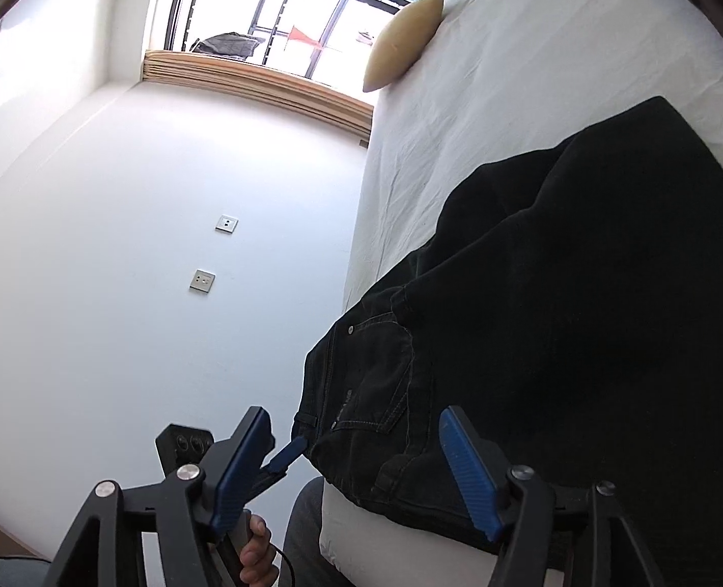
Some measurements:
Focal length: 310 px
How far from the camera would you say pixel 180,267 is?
119.7 centimetres

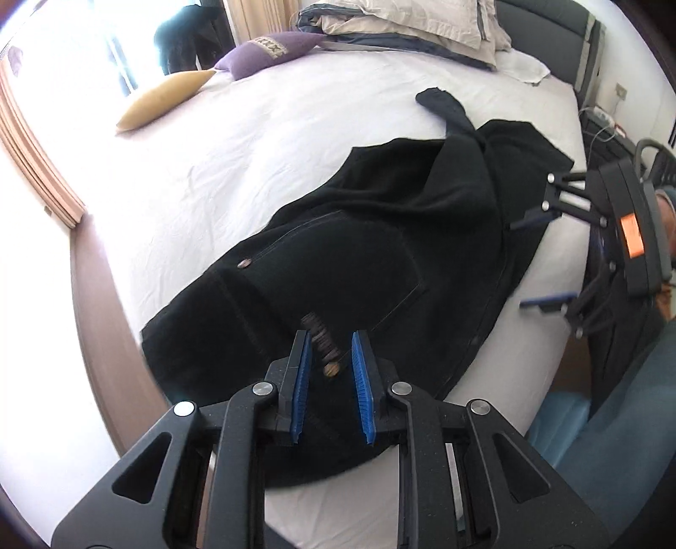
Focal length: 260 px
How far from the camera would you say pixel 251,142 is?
48.7 centimetres

